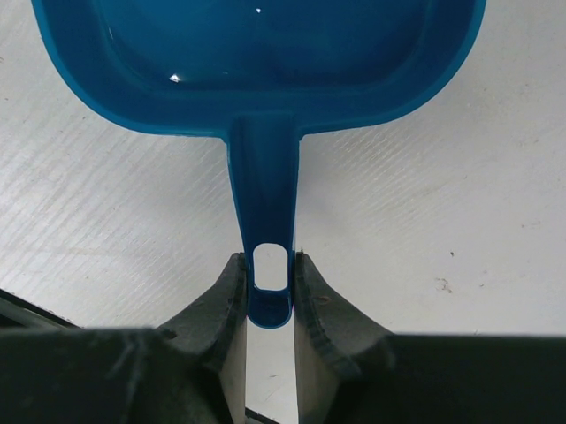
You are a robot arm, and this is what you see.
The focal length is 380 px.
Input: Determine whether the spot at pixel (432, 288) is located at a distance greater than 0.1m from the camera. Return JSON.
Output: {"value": true}
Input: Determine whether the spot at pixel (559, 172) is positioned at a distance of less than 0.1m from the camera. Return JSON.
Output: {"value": false}
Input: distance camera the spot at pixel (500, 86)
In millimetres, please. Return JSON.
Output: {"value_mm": 156}
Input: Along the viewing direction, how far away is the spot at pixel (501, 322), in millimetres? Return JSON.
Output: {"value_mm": 248}
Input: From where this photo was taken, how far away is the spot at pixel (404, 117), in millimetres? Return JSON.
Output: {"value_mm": 160}
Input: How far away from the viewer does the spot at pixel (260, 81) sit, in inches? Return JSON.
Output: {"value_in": 5.6}
